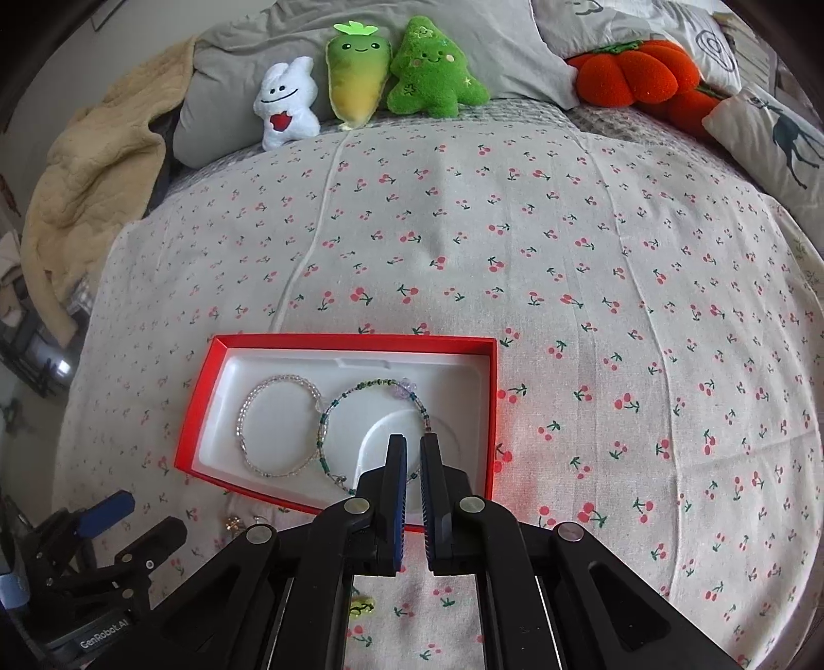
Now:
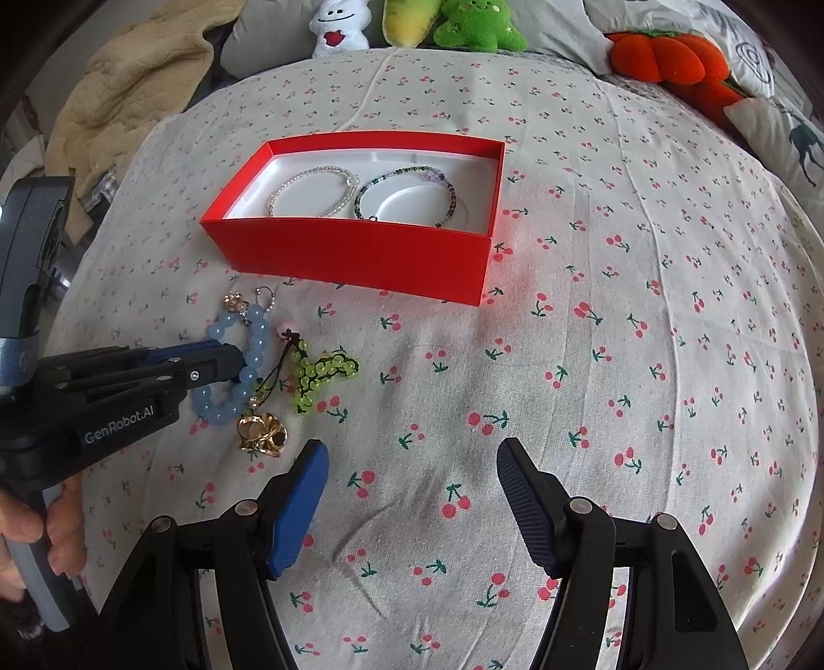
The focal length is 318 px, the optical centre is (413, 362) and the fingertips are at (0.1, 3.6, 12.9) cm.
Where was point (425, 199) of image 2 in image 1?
[407, 432]
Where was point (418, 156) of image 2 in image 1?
[390, 360]
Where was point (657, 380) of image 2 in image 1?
[658, 560]
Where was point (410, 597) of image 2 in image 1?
out of view
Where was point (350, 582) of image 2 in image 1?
out of view
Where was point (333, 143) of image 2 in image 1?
[288, 344]
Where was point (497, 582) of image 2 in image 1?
out of view
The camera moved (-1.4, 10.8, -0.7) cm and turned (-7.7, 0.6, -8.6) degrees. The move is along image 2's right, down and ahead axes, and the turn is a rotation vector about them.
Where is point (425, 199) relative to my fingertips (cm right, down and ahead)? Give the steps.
Match in image 1: (407, 432)
Lens distortion: too large to triangulate
Depth ≈ 16.7 cm
Right of the camera ≈ 0.7 cm
Down from the camera ≈ -9.4 cm
From the fingertips = (right, down, depth) - fingertips = (0.7, -9.4, 16.7) - (0.1, 3.6, 12.9) = (0.6, -13.0, 3.8) cm
Between the fingers? no
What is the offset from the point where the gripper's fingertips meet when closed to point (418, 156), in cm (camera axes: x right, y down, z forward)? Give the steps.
Match in image 1: (390, 360)
Lens distortion: too large to triangulate
Depth ≈ 17.3 cm
Right of the camera ≈ 0.3 cm
Down from the camera ≈ -13.2 cm
From the fingertips = (right, down, depth) - fingertips = (0.3, -13.2, 17.3) - (0.1, 3.6, 12.9) = (0.2, -16.8, 4.4) cm
Between the fingers? no
